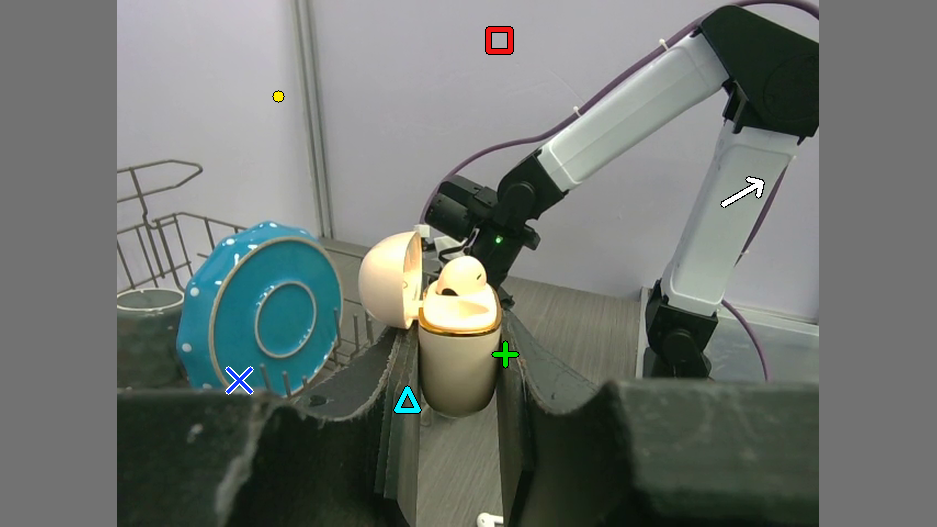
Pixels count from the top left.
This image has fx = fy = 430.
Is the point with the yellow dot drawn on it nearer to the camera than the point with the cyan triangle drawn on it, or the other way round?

the point with the cyan triangle drawn on it

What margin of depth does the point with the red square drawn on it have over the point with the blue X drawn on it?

about 34.4 centimeters

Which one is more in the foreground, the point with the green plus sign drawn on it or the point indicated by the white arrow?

the point with the green plus sign drawn on it

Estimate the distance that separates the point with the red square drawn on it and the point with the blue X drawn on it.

about 65.9 centimeters

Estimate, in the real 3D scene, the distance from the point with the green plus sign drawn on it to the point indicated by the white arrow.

about 40.5 centimeters

